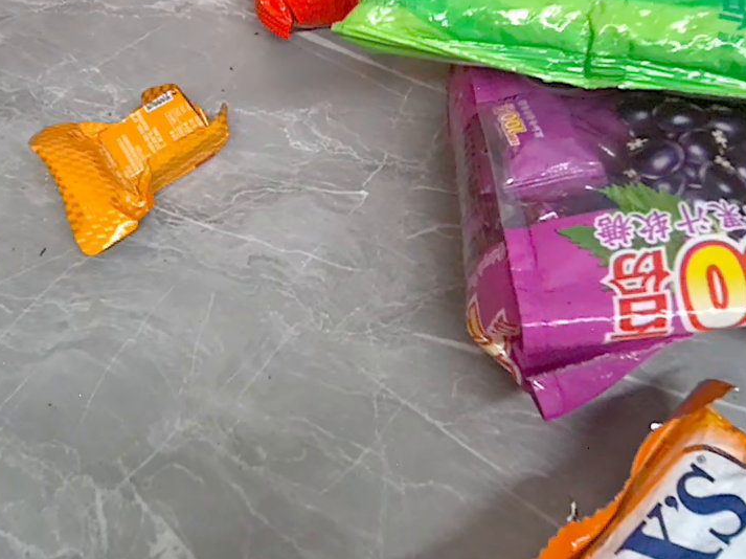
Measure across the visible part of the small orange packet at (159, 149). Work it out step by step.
Actual span ~ 7.6 cm
Opposite edges: (62, 195), (228, 117)
Apparent span = sqrt((228 - 62)**2 + (195 - 117)**2) = 183 px
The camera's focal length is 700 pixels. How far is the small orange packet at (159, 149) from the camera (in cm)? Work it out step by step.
Distance from the camera = focal length * actual span / apparent span = 700 * 7.6 / 183 = 29.1 cm
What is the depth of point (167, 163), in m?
0.307
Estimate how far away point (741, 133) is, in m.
0.217
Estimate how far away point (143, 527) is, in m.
0.239
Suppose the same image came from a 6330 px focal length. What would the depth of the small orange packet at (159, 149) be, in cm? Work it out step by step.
Distance from the camera = focal length * actual span / apparent span = 6330 * 7.6 / 183 = 262.9 cm
